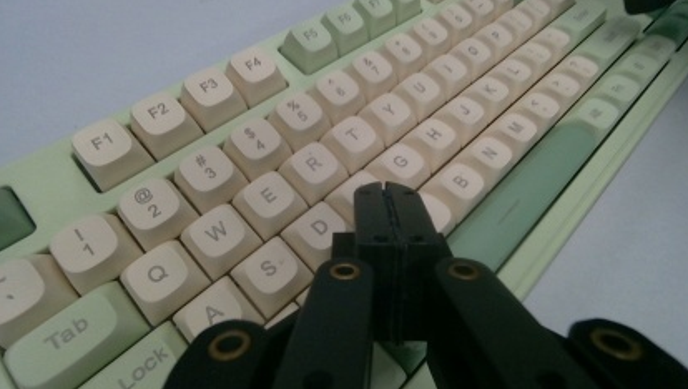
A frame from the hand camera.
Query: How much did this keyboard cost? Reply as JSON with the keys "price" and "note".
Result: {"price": null, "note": "The photo doesn't show what the keyboard cost, so I can't tell."}
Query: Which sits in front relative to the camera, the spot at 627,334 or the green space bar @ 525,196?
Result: The spot at 627,334
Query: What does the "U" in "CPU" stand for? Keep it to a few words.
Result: Unit
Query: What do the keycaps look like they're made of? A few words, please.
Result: Matte plastic
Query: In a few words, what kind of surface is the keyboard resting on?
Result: A plain, pale bluish-grey surface
